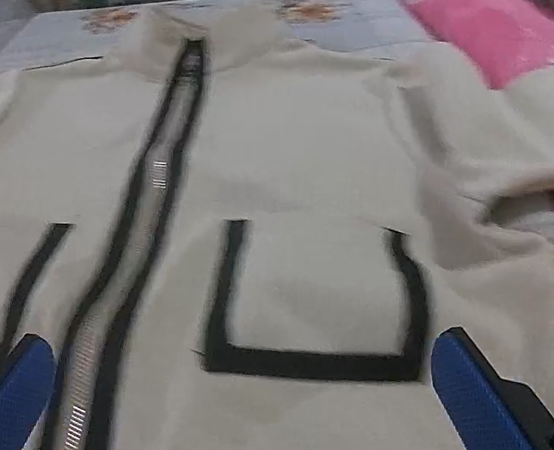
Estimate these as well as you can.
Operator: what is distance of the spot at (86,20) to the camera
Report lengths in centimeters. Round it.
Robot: 60 centimeters.
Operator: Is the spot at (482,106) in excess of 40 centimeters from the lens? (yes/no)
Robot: No.
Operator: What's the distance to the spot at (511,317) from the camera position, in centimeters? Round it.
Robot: 23 centimeters.
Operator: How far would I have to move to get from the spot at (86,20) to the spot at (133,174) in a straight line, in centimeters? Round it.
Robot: 42 centimeters.
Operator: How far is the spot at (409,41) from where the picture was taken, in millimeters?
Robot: 504 millimeters.
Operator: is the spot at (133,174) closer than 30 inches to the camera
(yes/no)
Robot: Yes.
